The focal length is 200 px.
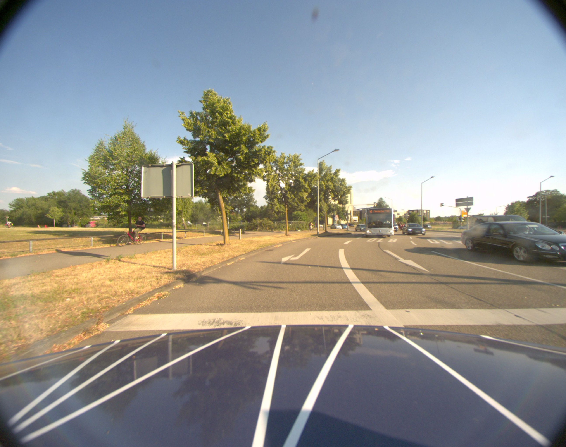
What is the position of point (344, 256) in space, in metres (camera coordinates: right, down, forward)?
(2.82, 1.45, 9.24)

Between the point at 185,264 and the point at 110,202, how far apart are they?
376 inches

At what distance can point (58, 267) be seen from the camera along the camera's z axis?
714 cm

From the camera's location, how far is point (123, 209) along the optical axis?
13285 mm

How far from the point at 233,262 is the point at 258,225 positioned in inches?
1237

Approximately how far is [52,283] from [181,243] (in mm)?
9914

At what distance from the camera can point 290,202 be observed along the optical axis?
837 inches

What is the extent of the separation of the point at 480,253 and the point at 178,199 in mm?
13265

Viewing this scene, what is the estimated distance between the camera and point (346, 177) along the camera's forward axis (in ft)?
92.0

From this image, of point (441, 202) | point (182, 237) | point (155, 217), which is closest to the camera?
point (155, 217)

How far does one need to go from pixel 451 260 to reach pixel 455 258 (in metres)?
0.56

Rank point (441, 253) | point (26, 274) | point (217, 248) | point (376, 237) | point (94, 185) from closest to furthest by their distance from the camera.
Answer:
point (26, 274), point (441, 253), point (217, 248), point (94, 185), point (376, 237)

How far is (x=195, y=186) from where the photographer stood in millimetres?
10709

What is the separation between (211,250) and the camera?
11557mm

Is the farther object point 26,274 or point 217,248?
point 217,248

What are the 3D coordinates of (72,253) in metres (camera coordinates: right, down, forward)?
(-10.62, 1.37, 9.98)

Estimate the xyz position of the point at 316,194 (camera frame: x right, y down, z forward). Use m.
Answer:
(4.60, -4.38, 27.94)

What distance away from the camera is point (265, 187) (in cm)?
1895

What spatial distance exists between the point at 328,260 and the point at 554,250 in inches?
289

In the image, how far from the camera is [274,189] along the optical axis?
1923 cm

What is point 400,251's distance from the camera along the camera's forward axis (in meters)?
10.7

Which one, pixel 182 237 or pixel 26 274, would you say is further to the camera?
pixel 182 237

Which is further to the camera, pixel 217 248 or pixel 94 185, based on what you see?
pixel 94 185
